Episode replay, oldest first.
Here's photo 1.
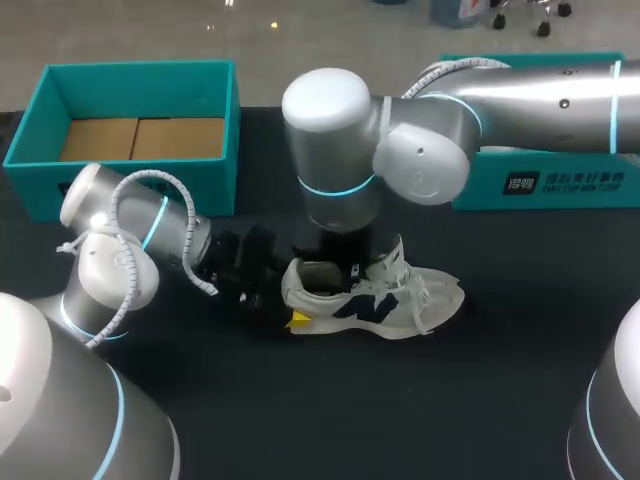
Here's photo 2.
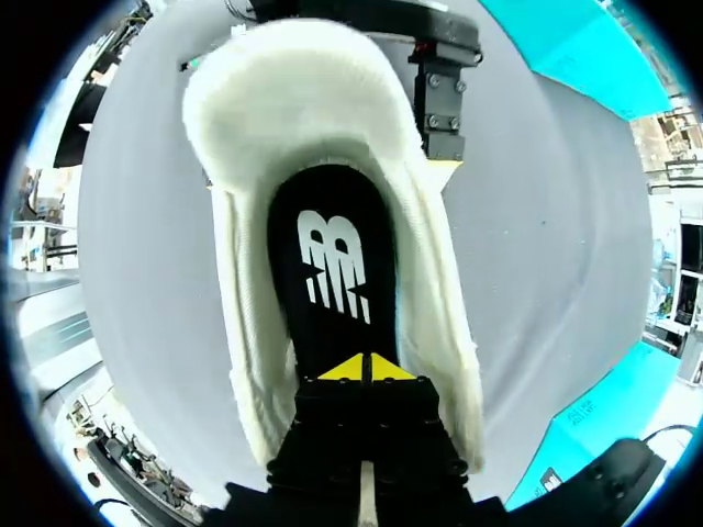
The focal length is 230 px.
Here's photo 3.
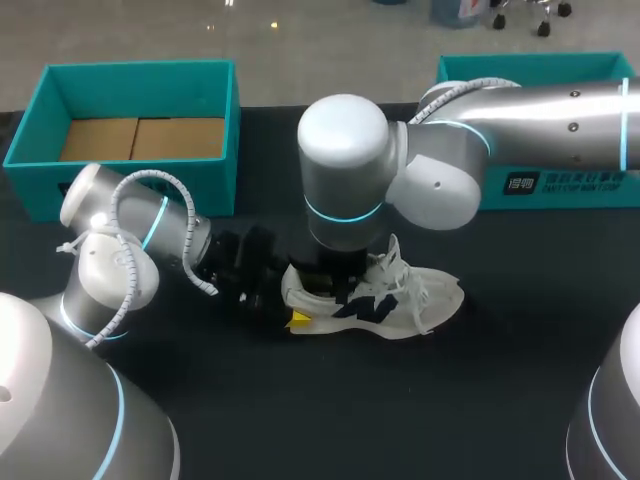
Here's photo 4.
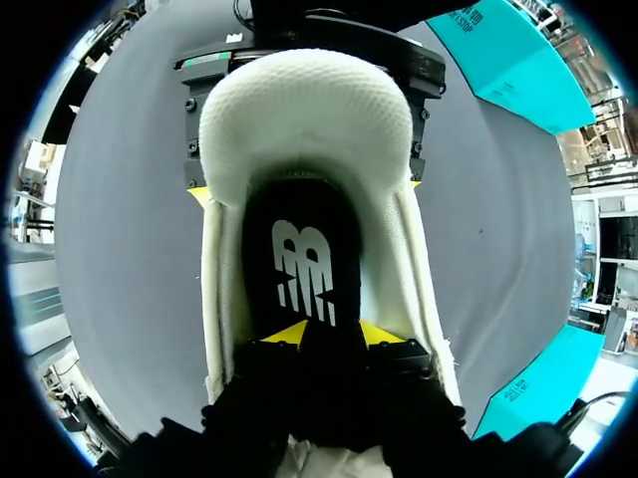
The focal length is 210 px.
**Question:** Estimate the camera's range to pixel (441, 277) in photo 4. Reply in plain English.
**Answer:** The camera is 156 mm from pixel (441, 277) in photo 4.

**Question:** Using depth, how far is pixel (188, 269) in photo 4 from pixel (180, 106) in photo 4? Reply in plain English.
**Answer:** Roughly 151 mm in a straight line.

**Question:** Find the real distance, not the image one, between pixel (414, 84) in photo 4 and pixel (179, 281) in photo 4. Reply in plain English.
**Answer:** Estimated: 196 mm.

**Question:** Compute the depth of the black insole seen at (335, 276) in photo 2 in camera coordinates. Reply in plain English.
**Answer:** It's about 113 mm away.

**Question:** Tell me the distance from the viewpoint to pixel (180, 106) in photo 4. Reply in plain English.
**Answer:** Estimated at 121 mm.

